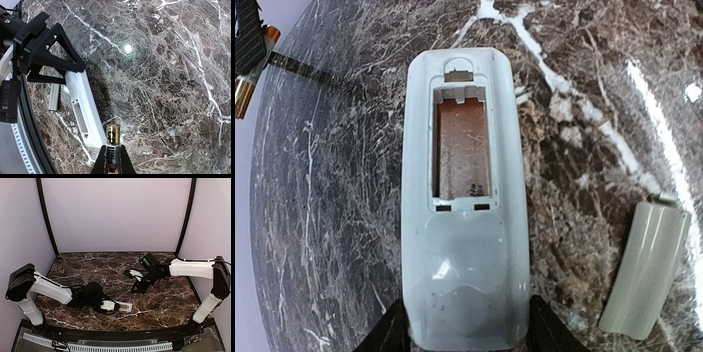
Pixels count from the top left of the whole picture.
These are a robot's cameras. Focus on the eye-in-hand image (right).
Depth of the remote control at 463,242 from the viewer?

8.7 centimetres.

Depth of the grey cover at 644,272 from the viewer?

7.2 centimetres.

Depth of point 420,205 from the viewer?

9.0 centimetres.

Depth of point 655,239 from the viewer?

7.1 centimetres.

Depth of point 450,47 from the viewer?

14.3 centimetres.

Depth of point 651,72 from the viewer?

8.2 centimetres.

